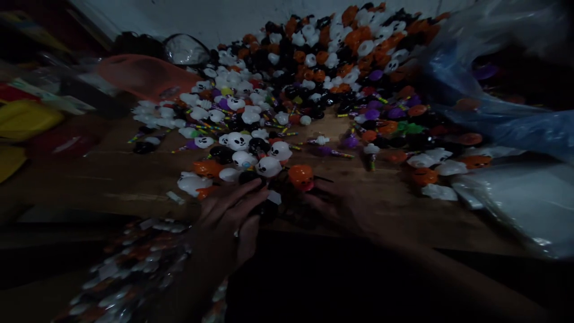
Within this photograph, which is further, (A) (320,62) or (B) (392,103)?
(A) (320,62)

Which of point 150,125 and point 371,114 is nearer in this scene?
point 371,114

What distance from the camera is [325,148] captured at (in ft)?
1.049

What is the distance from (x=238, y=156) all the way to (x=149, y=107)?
49.9 centimetres

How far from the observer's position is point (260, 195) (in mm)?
156

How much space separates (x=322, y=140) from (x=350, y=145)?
6.7 centimetres

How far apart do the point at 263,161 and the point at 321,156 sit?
0.175 meters

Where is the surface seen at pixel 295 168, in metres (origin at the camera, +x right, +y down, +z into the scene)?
(0.007, 0.014, 0.188)

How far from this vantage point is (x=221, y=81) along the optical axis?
1.221 feet

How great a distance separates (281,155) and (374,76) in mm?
411

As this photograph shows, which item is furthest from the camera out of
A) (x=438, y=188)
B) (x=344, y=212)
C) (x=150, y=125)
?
(x=150, y=125)

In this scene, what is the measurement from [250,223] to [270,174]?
90 millimetres

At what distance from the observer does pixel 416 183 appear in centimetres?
28.2

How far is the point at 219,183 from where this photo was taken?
0.231 m

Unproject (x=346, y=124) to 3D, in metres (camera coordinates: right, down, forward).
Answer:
(0.155, -0.129, 0.387)

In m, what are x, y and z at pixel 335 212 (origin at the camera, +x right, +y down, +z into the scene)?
(0.061, 0.093, 0.191)

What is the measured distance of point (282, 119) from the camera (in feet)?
1.244

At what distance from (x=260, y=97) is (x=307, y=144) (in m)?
0.214

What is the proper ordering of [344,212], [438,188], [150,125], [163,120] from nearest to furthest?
1. [344,212]
2. [438,188]
3. [163,120]
4. [150,125]

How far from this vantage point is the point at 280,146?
223 millimetres

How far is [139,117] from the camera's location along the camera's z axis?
16.98 inches

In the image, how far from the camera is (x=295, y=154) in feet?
1.129

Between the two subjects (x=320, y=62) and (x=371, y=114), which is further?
(x=320, y=62)
